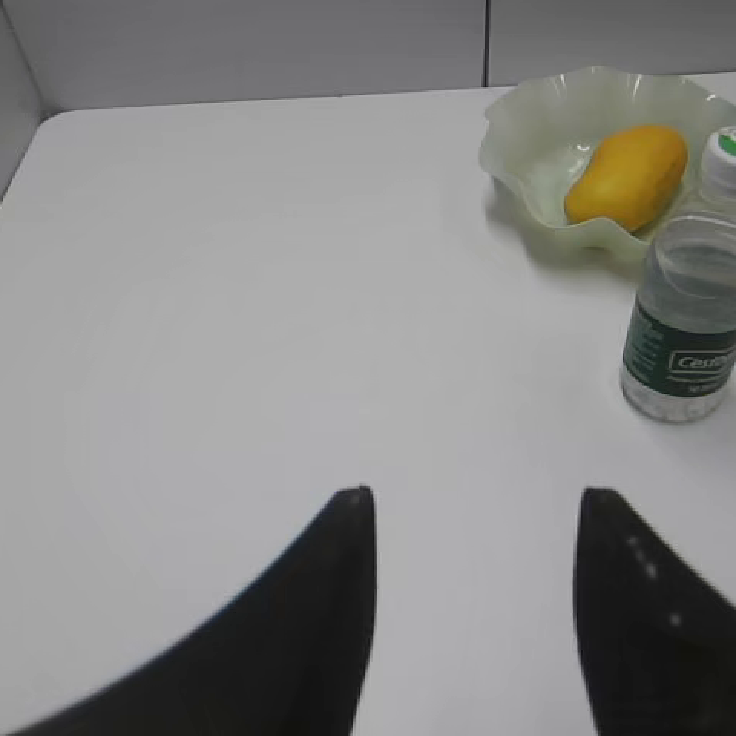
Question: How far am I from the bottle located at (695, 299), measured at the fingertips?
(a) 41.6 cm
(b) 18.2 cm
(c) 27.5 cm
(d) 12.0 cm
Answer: c

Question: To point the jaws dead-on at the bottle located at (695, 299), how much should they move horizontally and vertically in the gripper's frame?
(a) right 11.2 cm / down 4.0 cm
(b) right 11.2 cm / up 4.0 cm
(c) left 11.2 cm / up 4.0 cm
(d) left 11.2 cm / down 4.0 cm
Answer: a

